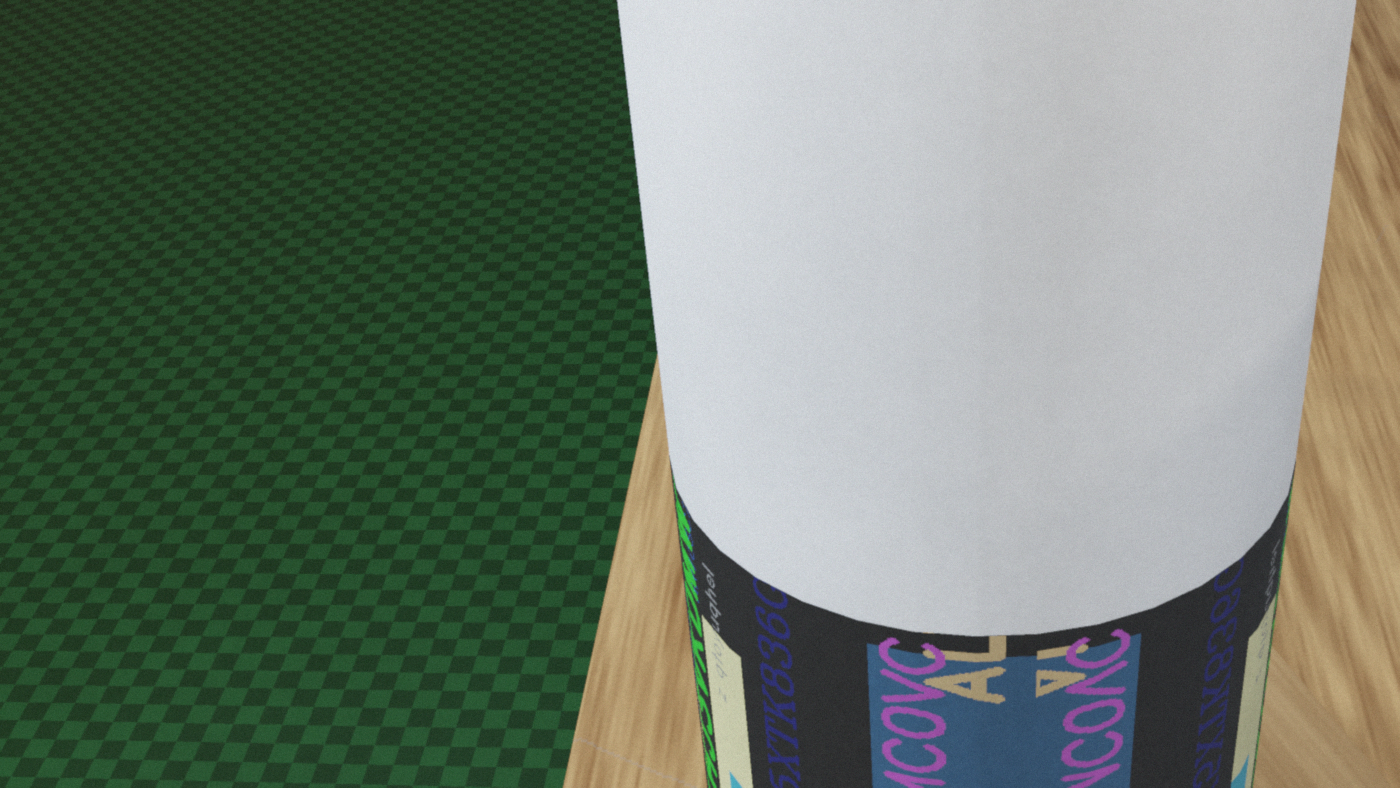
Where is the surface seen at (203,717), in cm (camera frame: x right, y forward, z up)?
(-42.2, 154.5, -27.5)

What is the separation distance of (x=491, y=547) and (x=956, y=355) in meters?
1.522

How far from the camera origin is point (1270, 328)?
0.214 meters

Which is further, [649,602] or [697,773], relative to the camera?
[649,602]

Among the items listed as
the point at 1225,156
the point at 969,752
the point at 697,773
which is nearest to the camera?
the point at 1225,156

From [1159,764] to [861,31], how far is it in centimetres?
11.5

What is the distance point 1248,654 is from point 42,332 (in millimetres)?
2018

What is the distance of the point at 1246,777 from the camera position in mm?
270

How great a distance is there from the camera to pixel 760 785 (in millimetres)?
264

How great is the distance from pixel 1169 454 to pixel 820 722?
0.204 feet

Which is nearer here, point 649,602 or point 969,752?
point 969,752

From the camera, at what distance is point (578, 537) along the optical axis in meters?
1.702

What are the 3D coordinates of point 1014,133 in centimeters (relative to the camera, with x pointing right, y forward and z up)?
(3.2, 18.6, 2.7)

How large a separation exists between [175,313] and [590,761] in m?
1.777

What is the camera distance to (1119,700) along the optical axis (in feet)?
0.770

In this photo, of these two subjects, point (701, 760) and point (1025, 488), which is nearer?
point (1025, 488)

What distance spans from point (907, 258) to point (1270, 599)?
89mm

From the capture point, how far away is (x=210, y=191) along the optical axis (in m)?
2.340

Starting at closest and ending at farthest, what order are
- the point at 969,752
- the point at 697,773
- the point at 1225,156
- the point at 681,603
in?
the point at 1225,156 → the point at 969,752 → the point at 697,773 → the point at 681,603

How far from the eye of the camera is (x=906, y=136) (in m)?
0.188

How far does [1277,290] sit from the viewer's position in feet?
0.695

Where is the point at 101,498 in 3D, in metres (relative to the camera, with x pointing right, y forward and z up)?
(-0.597, 1.814, -0.104)

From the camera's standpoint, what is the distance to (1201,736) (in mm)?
248
